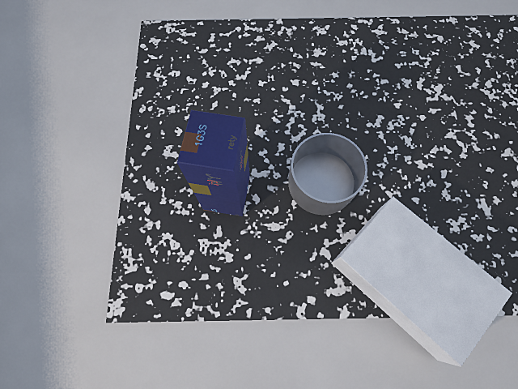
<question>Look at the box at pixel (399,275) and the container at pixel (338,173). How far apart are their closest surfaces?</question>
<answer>Around 2.6 centimetres.</answer>
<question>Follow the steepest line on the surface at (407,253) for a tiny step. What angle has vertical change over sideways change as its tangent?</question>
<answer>Around 0°.</answer>
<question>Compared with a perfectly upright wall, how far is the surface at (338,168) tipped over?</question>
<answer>Around 90°.</answer>
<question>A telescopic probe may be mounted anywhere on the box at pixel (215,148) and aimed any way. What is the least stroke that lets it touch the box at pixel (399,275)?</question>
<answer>Around 10.1 centimetres.</answer>
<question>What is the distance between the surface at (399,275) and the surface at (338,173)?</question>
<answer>Around 12.1 centimetres.</answer>
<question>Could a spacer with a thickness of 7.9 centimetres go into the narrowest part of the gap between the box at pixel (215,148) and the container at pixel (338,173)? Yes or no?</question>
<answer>No.</answer>
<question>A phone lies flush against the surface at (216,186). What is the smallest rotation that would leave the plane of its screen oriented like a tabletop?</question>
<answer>Around 90°.</answer>
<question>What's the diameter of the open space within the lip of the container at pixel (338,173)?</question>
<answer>Around 6.9 centimetres.</answer>
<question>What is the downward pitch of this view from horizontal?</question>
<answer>Around 71°.</answer>
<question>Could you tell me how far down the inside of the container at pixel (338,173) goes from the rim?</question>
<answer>Around 3.9 centimetres.</answer>
